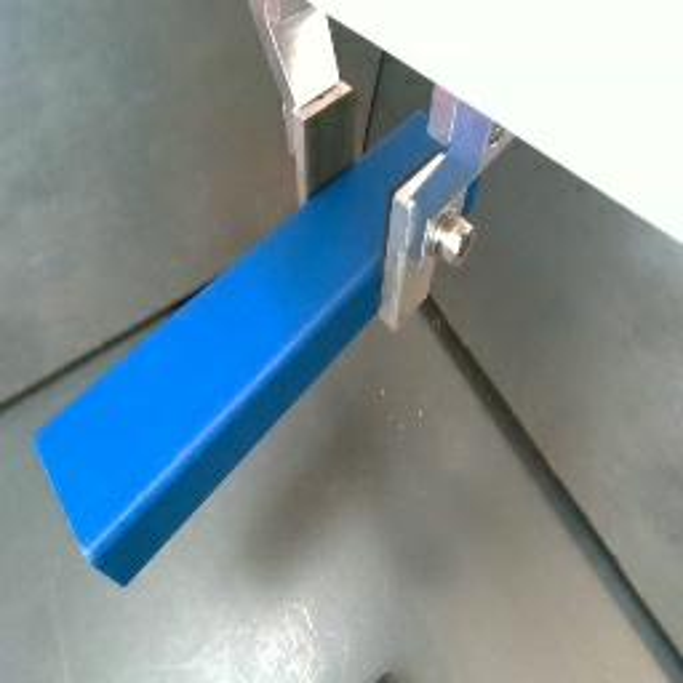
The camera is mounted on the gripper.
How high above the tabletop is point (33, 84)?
95 mm

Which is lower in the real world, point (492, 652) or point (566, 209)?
point (492, 652)

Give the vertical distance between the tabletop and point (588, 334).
46 mm

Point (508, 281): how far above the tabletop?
37 mm

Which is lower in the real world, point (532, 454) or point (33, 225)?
point (532, 454)

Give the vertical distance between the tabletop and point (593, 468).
23 mm

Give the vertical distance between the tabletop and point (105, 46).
97 mm

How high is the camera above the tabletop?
231 mm

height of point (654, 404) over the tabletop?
48 mm

